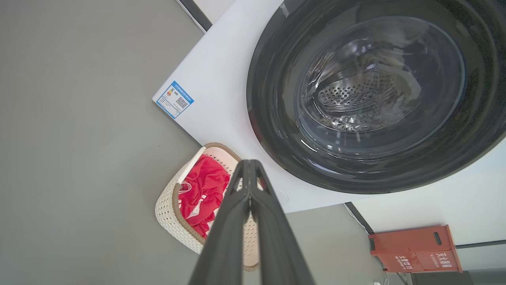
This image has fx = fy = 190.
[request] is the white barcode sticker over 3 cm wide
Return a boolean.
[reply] True
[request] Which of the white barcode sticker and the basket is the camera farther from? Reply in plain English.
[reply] The white barcode sticker, I'd say.
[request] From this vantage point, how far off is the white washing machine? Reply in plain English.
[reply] It's about 43.1 cm away.
